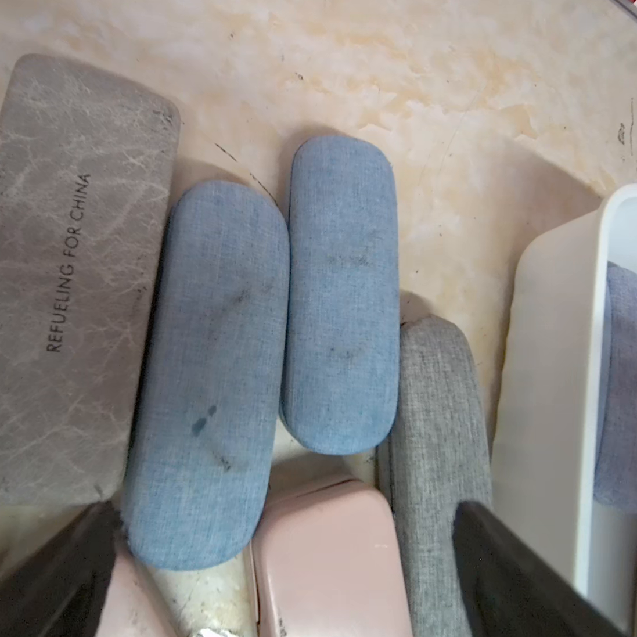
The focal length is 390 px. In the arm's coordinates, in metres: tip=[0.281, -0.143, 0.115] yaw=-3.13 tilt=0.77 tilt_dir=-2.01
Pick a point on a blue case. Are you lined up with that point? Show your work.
Blue case: at (213, 374)
Going straight down, the gripper lands at: (212, 473)
Gap right in the picture ≈ -0.002 m
Gap up in the picture ≈ 0.036 m
Picture right, in the arm's axes = (cos(yaw), sin(yaw)) = (cos(-3.13), sin(-3.13)) = (-1.000, -0.012)
Picture up, in the arm's axes = (-sin(yaw), cos(yaw)) = (0.012, -1.000)
Move = gap right × picture right + gap up × picture up = -0.002 × (-1.000, -0.012) + 0.036 × (0.012, -1.000) = (0.002, -0.036) m
Goal = tip + move = (0.281, -0.143) + (0.002, -0.036) = (0.283, -0.179) m
Distance to move = √(0.002² + (-0.036)²) = 0.036 m
Lined up (within 0.02 m)? 0.036 ≥ 0.02, so no
